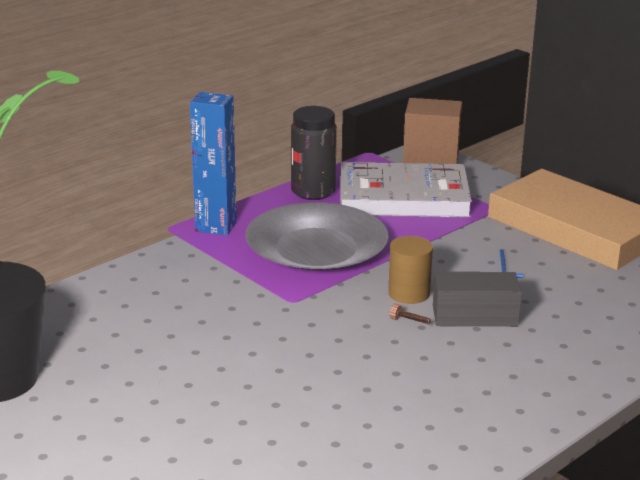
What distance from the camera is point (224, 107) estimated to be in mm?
1558

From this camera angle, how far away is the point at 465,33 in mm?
4709

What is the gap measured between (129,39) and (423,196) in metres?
3.109

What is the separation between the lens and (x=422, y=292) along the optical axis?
1495mm

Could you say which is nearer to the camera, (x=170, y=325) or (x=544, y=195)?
(x=170, y=325)

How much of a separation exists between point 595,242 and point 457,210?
20.5cm

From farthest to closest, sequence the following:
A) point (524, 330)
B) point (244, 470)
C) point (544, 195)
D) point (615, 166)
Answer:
point (615, 166)
point (544, 195)
point (524, 330)
point (244, 470)

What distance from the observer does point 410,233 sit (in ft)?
5.433

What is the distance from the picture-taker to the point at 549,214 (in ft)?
5.357

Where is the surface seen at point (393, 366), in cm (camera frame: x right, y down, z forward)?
(8.3, 14.2, 137.7)

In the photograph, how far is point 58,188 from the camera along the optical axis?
11.385 ft

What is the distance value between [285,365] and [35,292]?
0.288 meters

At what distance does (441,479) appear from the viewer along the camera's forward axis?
3.949 ft

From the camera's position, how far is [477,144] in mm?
3774

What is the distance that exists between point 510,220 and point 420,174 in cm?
16.0

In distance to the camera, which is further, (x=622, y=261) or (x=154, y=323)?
(x=622, y=261)

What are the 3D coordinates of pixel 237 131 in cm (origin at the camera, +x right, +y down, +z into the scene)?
(-25.9, -34.0, 384.4)
